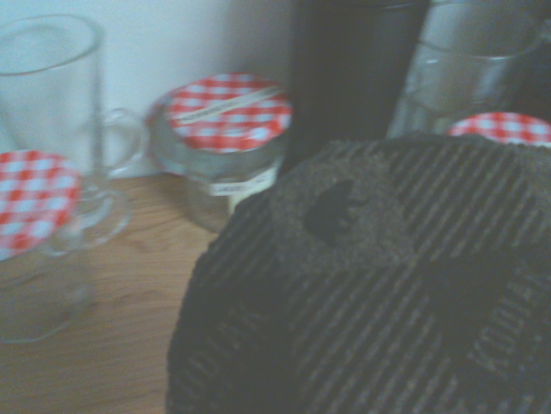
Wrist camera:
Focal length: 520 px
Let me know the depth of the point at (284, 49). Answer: Approximately 46.0 centimetres
